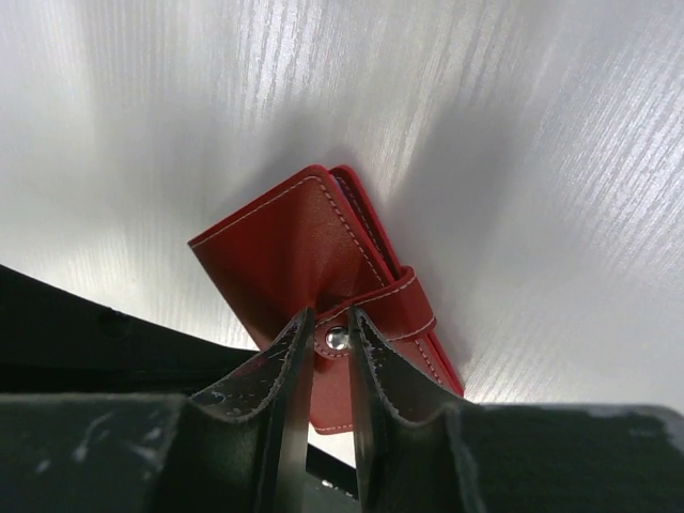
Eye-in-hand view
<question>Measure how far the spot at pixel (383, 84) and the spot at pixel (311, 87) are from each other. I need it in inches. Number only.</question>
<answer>1.0</answer>
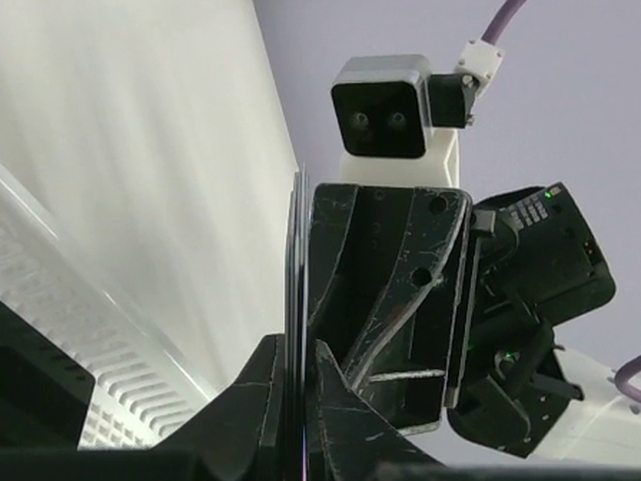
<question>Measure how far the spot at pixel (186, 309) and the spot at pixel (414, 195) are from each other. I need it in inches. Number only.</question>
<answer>7.7</answer>
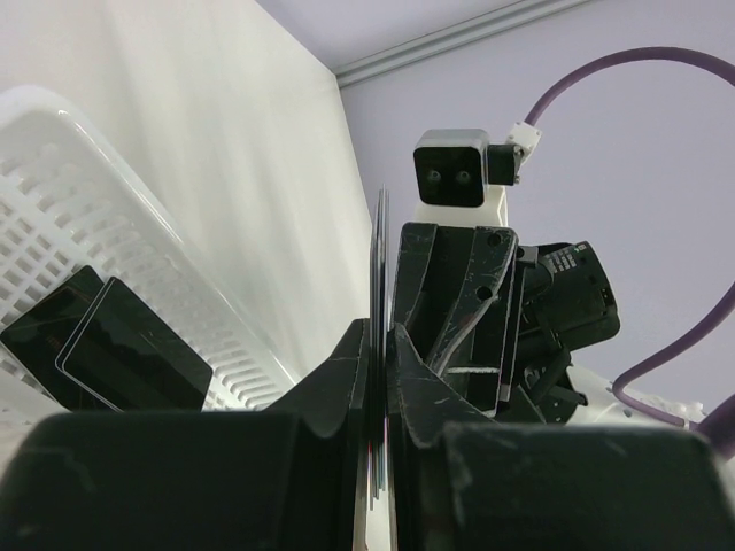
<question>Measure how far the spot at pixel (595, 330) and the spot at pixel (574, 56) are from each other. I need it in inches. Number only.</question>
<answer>22.0</answer>
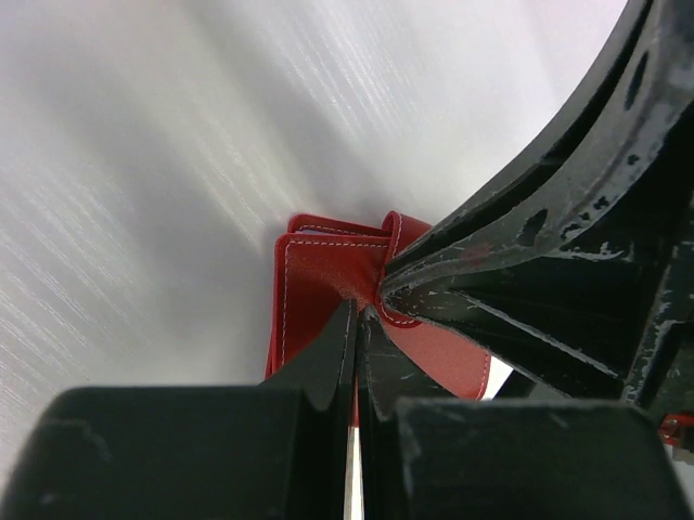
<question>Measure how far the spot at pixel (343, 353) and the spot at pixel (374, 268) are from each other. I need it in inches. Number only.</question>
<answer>2.5</answer>
